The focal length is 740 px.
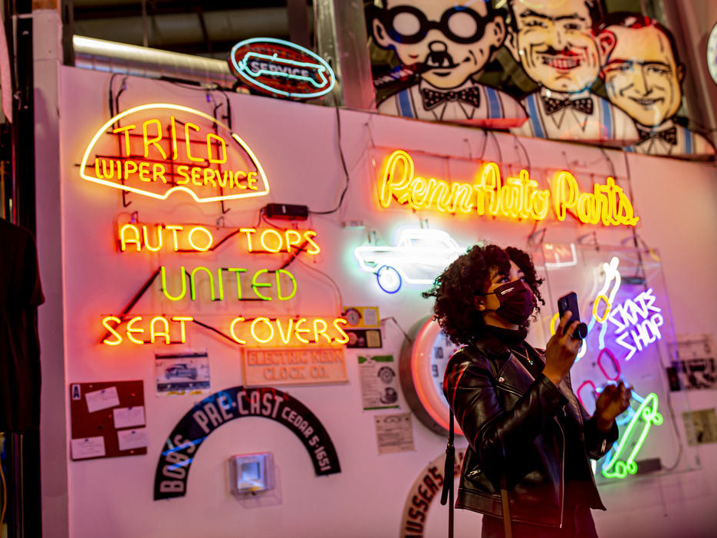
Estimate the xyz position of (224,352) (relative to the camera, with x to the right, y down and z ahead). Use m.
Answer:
(-0.80, 0.50, 4.48)

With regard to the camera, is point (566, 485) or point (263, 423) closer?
point (566, 485)

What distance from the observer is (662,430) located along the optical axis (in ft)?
18.2

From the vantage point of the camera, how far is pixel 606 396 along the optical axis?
8.52 ft

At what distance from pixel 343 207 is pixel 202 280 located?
1.14 meters

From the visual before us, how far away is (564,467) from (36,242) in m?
3.11

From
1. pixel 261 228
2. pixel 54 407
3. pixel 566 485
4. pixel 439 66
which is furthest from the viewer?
pixel 439 66

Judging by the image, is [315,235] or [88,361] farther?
[315,235]

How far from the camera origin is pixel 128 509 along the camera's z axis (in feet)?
13.2

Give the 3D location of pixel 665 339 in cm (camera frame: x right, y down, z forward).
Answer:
(246, 57, 582)

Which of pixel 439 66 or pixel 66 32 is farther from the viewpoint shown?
pixel 439 66

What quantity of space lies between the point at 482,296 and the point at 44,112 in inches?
119

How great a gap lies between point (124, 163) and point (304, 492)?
7.32 feet

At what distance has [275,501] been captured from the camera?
4335 millimetres

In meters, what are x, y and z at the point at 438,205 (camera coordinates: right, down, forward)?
(0.58, -0.46, 5.39)

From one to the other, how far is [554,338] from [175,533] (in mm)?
2627

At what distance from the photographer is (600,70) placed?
21.1 ft

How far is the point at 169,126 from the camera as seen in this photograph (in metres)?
4.77

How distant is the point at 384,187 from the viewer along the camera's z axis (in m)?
5.26

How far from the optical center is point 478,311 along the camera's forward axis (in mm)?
2776

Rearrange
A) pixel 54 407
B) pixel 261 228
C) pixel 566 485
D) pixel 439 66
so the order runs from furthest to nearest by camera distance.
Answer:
pixel 439 66, pixel 261 228, pixel 54 407, pixel 566 485

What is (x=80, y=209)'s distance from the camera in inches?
174

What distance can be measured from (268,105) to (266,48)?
0.40m
